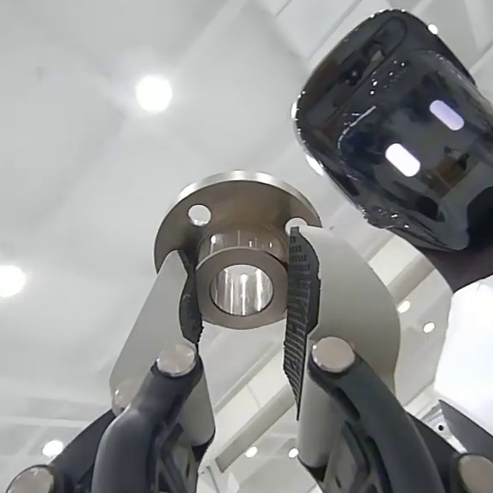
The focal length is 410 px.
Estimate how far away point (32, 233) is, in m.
3.63
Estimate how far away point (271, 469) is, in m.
6.04
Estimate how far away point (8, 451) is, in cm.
464.9
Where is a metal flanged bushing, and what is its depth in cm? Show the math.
Location: (227, 221)
Edges: (163, 219), (285, 267)
Size in pixels = sqrt((285 - 163)^2 + (267 - 219)^2) = 131 px
Real size ≈ 4.2 cm
Distance from the camera = focal length * real size / size in pixels = 410 * 4.2 / 131 = 13.1 cm
